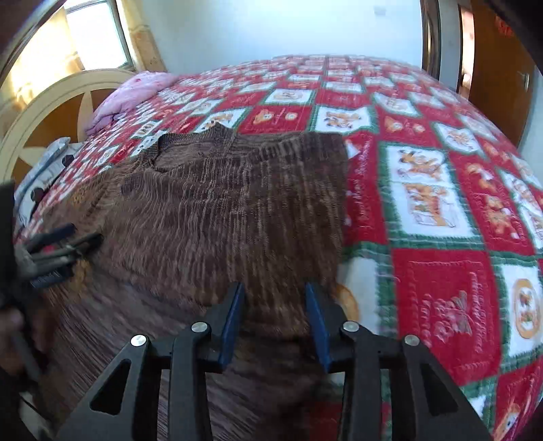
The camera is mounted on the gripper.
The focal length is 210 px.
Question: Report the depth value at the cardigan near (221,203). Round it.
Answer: Around 16 cm.

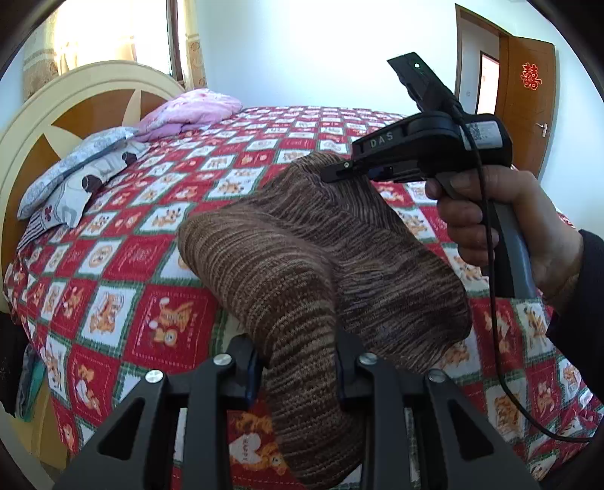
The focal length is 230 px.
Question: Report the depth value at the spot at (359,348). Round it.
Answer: Around 9 cm.

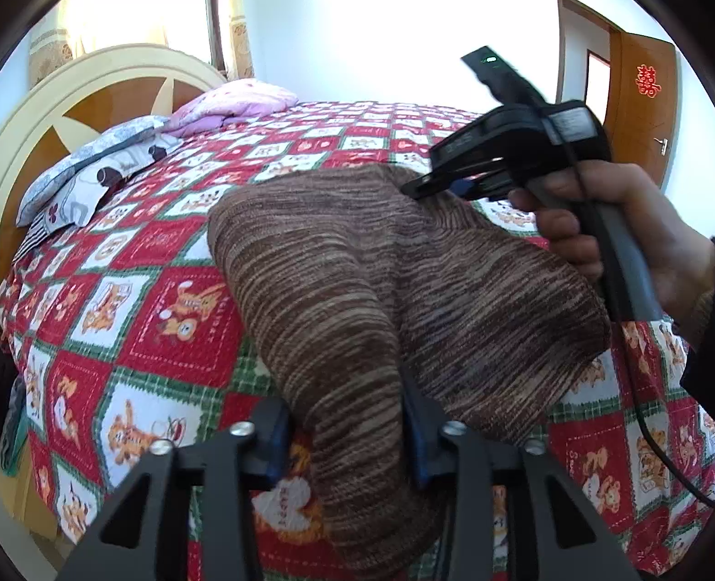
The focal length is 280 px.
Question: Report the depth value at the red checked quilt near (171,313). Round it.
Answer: Around 16 cm.

